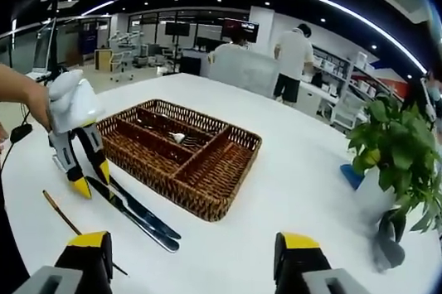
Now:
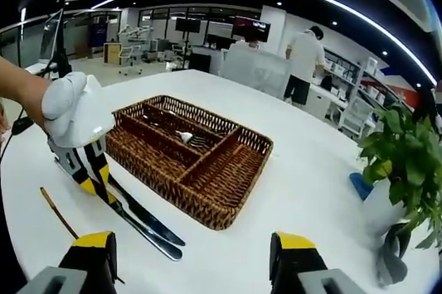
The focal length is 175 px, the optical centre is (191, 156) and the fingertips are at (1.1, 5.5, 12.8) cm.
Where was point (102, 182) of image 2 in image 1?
[103, 179]
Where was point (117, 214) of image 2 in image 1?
[118, 211]
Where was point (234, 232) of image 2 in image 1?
[228, 222]
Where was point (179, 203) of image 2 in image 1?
[175, 198]
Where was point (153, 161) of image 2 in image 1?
[148, 161]
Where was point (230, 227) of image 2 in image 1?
[224, 218]
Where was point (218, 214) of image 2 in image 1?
[211, 205]
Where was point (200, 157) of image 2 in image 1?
[192, 155]
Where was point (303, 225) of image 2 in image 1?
[298, 216]
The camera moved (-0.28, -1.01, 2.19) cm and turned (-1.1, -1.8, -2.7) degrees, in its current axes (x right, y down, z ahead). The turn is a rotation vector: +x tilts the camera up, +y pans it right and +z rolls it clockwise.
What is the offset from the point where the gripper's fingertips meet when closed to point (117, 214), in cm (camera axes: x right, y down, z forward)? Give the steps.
In image 1: (118, 211)
Lens distortion: large, but it has little effect on this depth
Without the rotation = (118, 211) rotated by (1.1, 1.8, 2.7) degrees = (122, 203)
Disparity in y = 203 - 214 = -11 px
Pixels from centre = 203 - 156 = 47 px
Depth = (focal length * move down - pixels from centre * move ahead) / disparity = (175 * (-1.01) - 47 * 2.19) / (-11) = (-176.75 - 102.93) / (-11) = -279.68 / (-11) = 25.4 cm
Right of the camera ~ -12.0 cm
Down from the camera ~ 9.4 cm
Offset = (right, down, depth) - fingertips = (-12.0, 9.4, 25.4) - (1.1, 5.5, 12.8) = (-13.1, 3.9, 12.6) cm
Would closing now pinch that exact spot? no
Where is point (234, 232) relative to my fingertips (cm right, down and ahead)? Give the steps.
In image 1: (228, 222)
Lens distortion: too large to triangulate
Depth by eye ~ 25.3 cm
Right of the camera ~ 6.8 cm
Down from the camera ~ 12.0 cm
Offset = (right, down, depth) - fingertips = (6.8, 12.0, 25.3) - (1.1, 5.5, 12.8) = (5.7, 6.5, 12.5) cm
Would closing now pinch that exact spot? no
